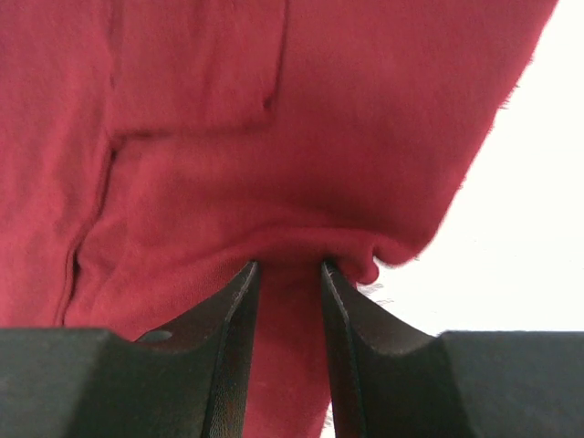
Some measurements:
Q: Which sits closer to the camera, pixel (166, 95) or pixel (109, 269), in this frame?
A: pixel (166, 95)
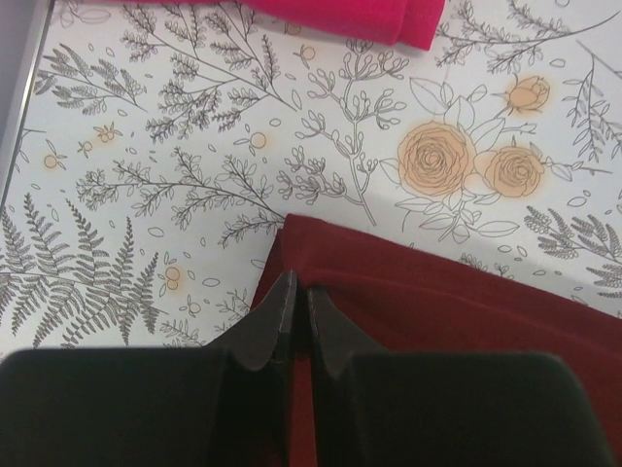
Q: Which sits closer to the camera, pixel (396, 397) or pixel (424, 25), in this frame?
A: pixel (396, 397)
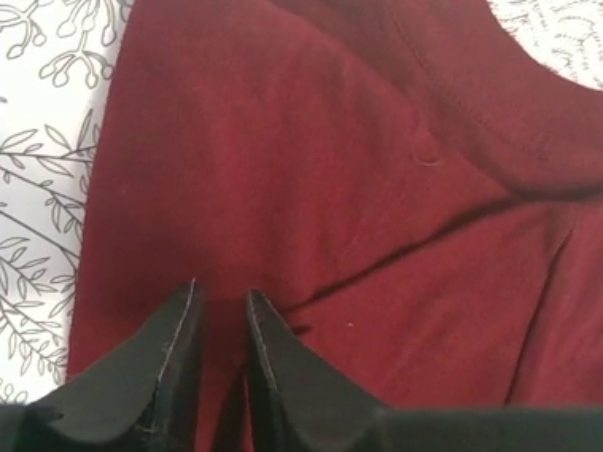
Q: Which sits closer to the camera, pixel (503, 346) or pixel (401, 35), in this frame?
A: pixel (401, 35)
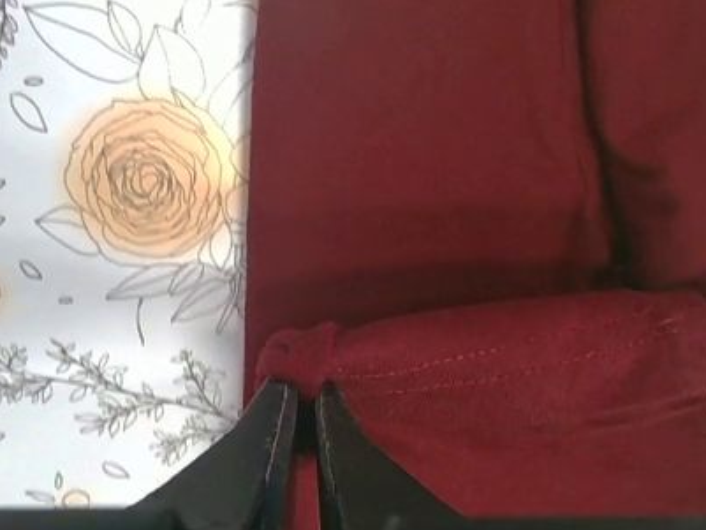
Q: Which sits closer to the camera, pixel (102, 432) or pixel (432, 511), in this frame?
A: pixel (432, 511)
